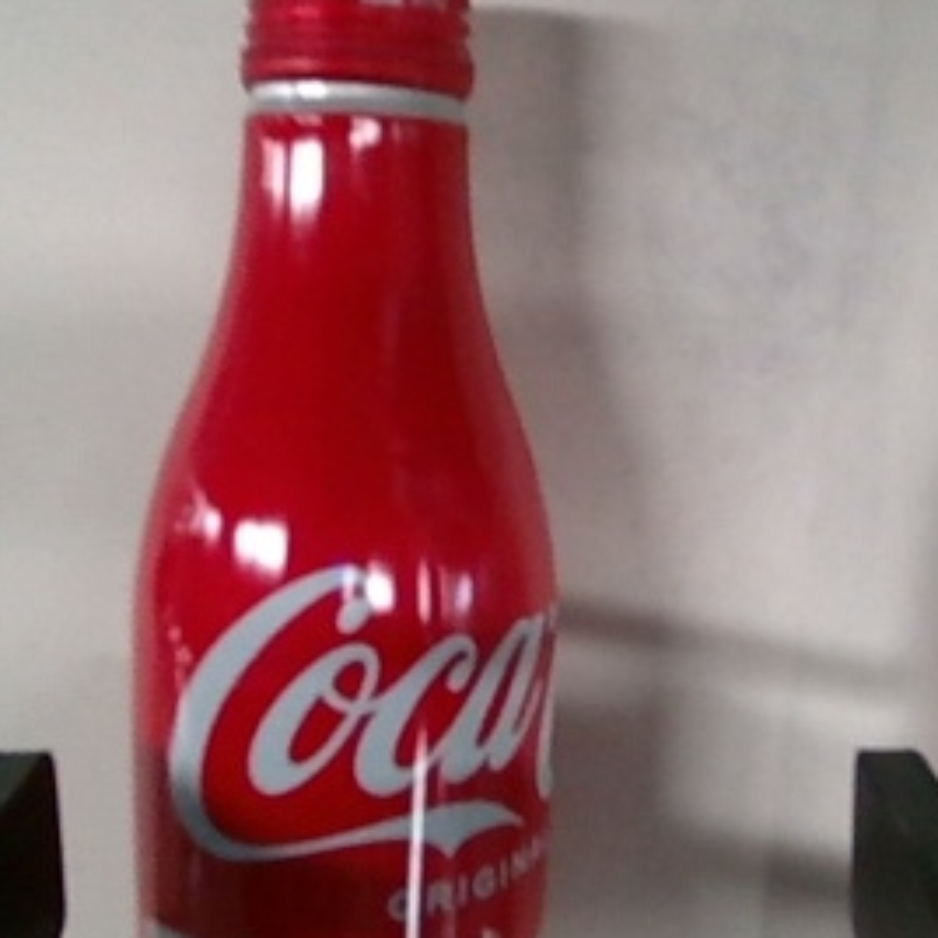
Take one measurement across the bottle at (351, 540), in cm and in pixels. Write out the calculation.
Real size ≈ 4.5 cm
Edges: (148, 540), (547, 540)
Apparent size = 547 - 148 = 399 px
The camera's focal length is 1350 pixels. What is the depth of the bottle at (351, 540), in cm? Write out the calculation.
Depth = focal length × real size / apparent size = 1350 × 4.5 / 399 = 15.2 cm
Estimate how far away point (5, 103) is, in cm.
21.6
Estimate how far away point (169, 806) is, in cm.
14.9
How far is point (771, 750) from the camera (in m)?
0.20
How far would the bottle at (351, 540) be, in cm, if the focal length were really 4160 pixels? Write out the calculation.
Depth = focal length × real size / apparent size = 4160 × 4.5 / 399 = 46.9 cm
